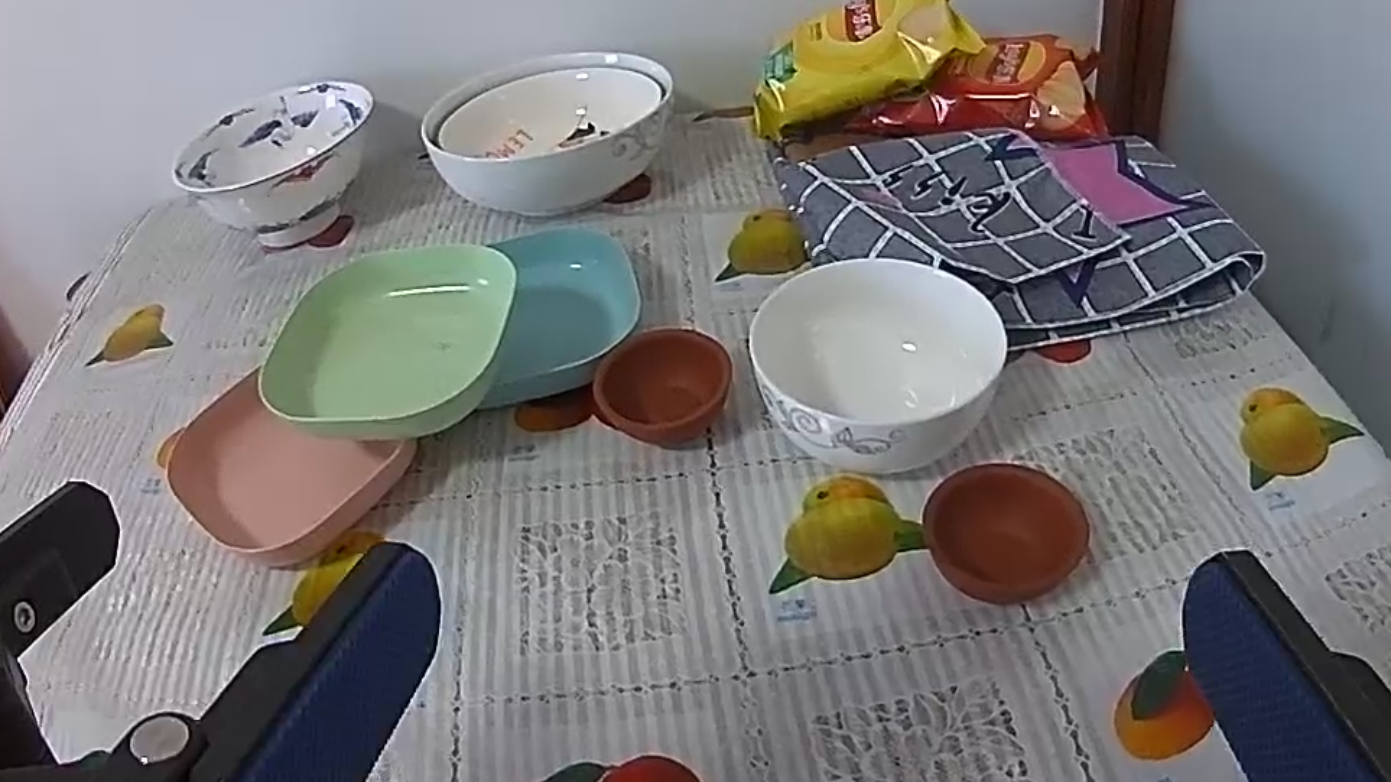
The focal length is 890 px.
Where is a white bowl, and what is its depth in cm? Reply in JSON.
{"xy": [878, 363], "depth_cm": 47.0}
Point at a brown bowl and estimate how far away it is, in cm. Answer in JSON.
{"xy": [1007, 532], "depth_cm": 38.1}
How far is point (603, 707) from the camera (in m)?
0.330
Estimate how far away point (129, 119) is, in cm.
65.6
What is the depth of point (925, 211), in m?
0.563
